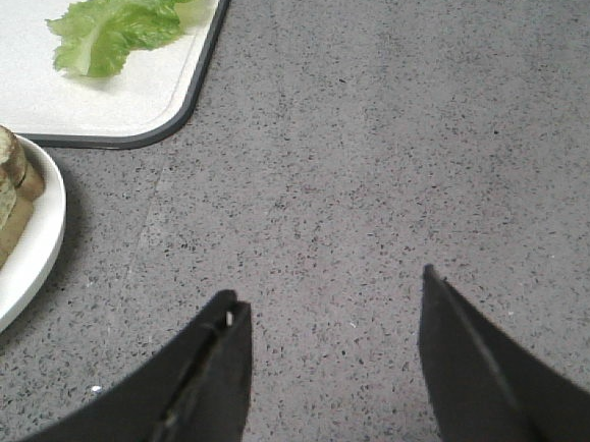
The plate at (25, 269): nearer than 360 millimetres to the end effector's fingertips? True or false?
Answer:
true
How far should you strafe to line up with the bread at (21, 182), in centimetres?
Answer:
19.0 to the left
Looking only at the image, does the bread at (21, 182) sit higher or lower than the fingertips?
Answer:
higher
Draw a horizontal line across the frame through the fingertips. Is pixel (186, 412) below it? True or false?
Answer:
true
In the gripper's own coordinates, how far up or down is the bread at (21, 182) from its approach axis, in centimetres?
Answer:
3.7 down
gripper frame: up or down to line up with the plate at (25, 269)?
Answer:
down
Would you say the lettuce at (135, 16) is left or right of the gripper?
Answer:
left
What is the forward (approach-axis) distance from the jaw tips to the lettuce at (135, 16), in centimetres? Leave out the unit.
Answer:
34.6
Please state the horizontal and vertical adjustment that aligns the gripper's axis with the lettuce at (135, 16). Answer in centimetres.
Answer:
16.3 to the left; 5.5 up
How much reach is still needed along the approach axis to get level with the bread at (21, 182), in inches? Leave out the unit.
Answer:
7.6
